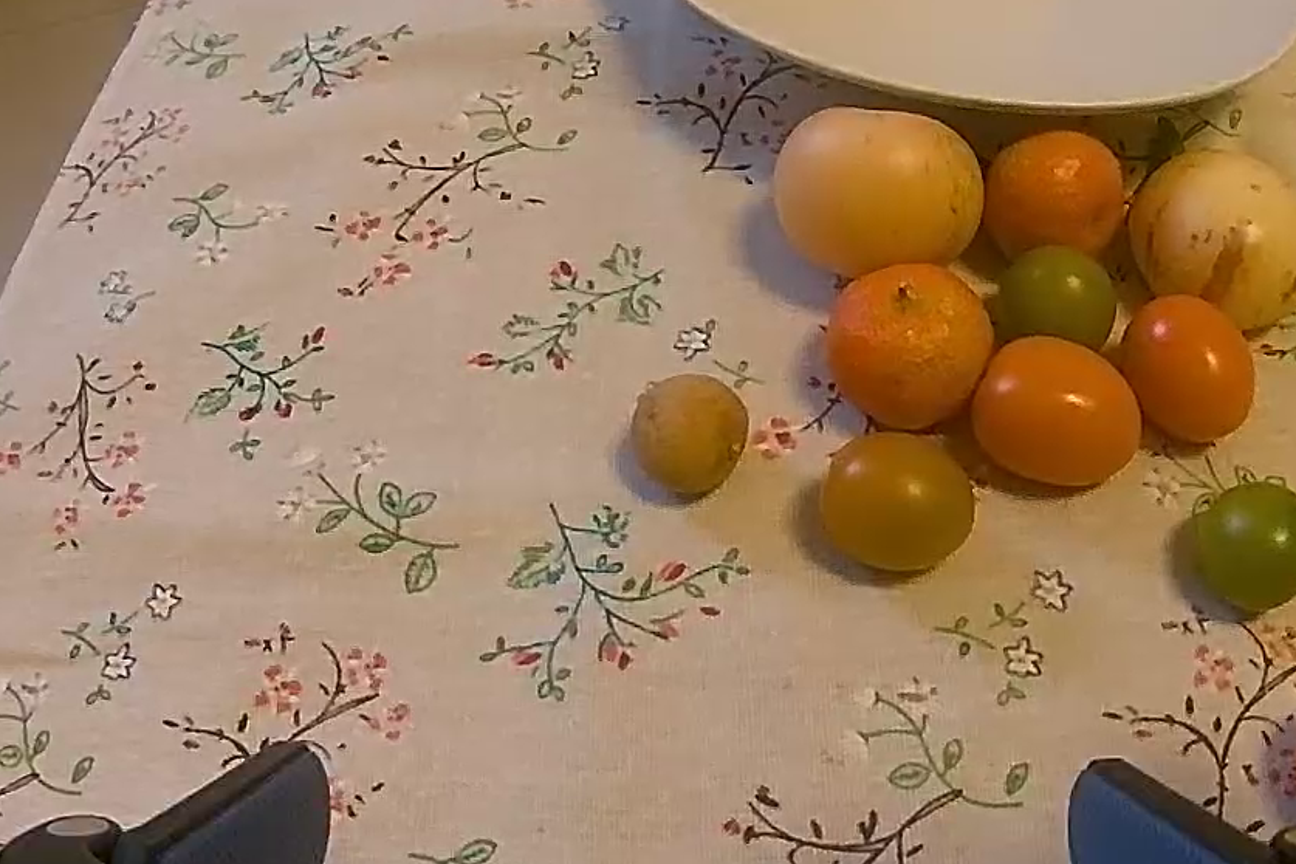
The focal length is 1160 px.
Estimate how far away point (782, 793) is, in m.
0.219
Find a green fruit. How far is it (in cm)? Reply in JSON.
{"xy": [1056, 291], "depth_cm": 25.7}
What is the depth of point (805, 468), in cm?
25.8
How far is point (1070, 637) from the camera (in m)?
0.233
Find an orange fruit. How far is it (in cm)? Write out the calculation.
Location: (909, 335)
Edges: (826, 346), (991, 346)
Size in the image = 991 - 826 = 165 px
True size ≈ 3.7 cm
Distance from the camera = focal length × true size / size in the image = 1160 × 3.7 / 165 = 26.0 cm
